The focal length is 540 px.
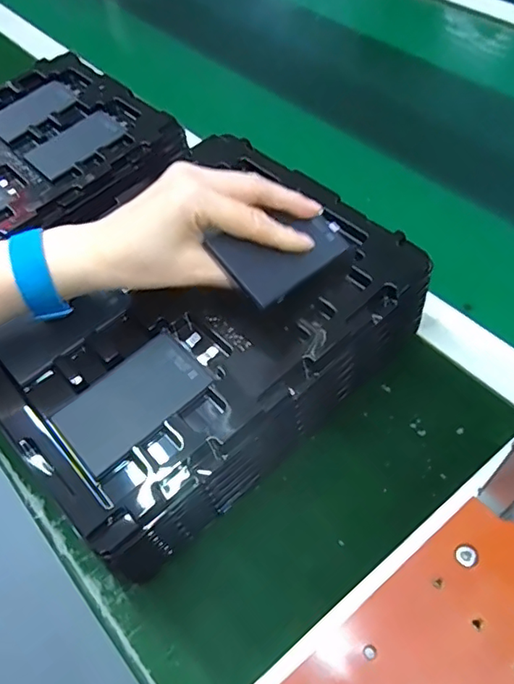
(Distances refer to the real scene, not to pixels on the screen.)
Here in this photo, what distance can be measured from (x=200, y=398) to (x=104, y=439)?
6.0cm

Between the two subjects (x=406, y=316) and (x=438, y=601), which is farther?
(x=406, y=316)

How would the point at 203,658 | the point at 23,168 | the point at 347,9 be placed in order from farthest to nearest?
1. the point at 347,9
2. the point at 23,168
3. the point at 203,658

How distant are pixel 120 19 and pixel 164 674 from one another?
120.3cm

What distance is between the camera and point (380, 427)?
39.1 cm

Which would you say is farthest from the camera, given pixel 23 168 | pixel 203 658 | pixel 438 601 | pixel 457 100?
pixel 457 100

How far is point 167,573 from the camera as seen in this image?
0.343 metres

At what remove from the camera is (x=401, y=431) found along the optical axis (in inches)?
15.26

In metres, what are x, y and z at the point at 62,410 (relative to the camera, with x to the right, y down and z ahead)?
(-0.118, 0.042, 0.330)

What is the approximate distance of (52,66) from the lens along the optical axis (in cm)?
58.5

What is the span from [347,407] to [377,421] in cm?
2.4

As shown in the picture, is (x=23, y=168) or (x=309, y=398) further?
(x=23, y=168)

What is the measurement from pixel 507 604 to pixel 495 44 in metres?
1.167

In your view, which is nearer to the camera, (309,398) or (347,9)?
(309,398)

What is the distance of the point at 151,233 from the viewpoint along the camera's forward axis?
320 mm

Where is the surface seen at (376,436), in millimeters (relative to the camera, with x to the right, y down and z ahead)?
(85, 68, 388)

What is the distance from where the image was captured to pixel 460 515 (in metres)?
0.241

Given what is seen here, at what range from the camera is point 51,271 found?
1.058ft

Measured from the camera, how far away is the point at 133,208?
1.079 ft

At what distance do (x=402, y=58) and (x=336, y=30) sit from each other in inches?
4.59

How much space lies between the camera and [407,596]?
0.744 feet

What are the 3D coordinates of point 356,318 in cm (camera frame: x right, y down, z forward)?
(6.3, -1.5, 34.4)

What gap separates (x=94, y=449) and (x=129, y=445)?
2.0 centimetres
